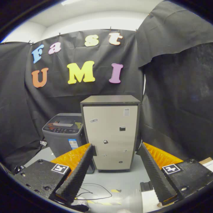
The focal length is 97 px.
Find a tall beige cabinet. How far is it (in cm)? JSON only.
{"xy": [110, 134], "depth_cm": 65.9}
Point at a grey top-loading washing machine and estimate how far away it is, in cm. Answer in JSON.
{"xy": [63, 134], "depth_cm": 63.1}
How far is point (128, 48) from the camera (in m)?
1.02
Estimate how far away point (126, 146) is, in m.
0.71
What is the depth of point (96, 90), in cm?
118.9
